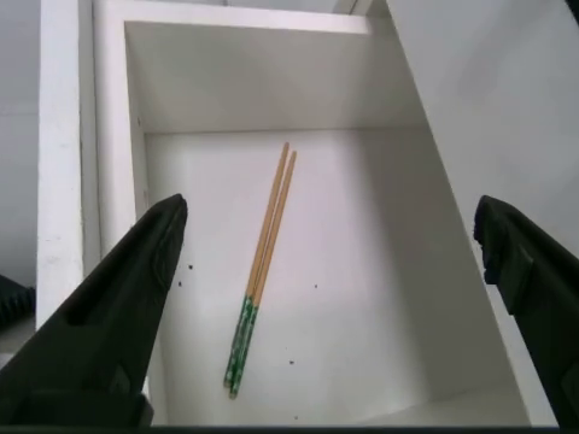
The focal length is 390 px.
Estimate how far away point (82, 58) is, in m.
0.20
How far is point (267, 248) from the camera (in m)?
0.36
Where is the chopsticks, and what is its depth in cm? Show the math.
Position in the image: (263, 259)
Endpoints: (229, 391), (290, 147)
Size in pixels = √((290 − 229)² + (391 − 147)²) = 252 px
Actual size ≈ 23.3 cm
Depth = focal length × actual size / size in pixels = 390 × 23.3 / 252 = 36.1 cm
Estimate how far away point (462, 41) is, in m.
0.20
